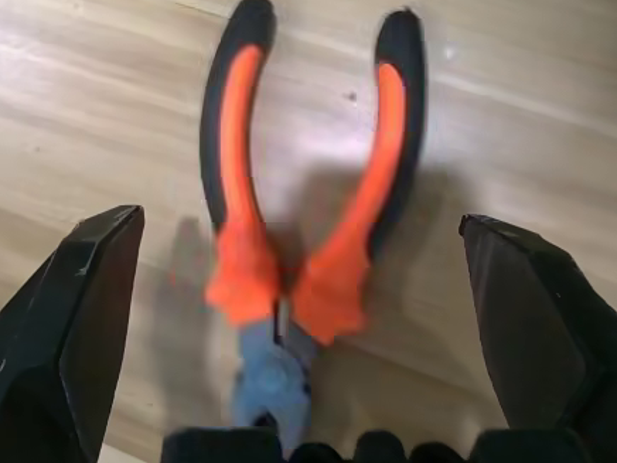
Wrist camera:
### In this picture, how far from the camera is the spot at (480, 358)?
The camera is 159mm from the spot at (480, 358).

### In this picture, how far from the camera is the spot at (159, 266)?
The camera is 168mm from the spot at (159, 266).

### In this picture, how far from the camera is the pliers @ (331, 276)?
The camera is 157mm from the pliers @ (331, 276).

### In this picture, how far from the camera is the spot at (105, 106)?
The camera is 170mm from the spot at (105, 106).

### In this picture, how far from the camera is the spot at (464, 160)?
The camera is 159mm from the spot at (464, 160).

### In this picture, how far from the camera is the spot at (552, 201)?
The camera is 157mm from the spot at (552, 201).

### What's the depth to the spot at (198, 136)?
About 166mm.

